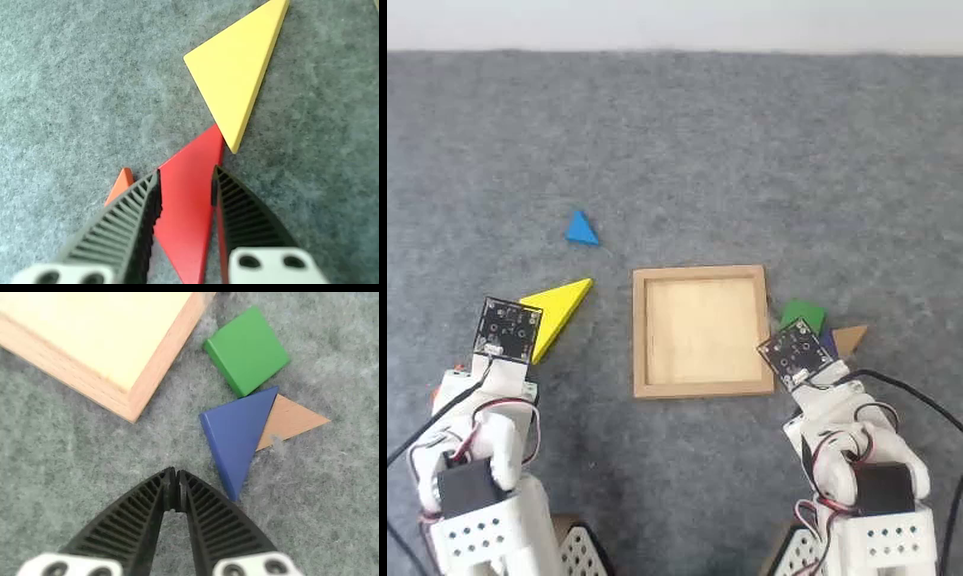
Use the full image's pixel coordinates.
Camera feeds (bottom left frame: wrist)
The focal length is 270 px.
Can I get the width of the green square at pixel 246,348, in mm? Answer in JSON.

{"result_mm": 36}

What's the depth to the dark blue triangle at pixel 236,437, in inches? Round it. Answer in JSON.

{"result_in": 5}

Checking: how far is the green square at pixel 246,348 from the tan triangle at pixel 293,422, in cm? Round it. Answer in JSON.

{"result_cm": 5}

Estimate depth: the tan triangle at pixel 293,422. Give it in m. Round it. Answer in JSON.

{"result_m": 0.15}

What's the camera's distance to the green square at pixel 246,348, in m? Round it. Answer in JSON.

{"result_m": 0.14}

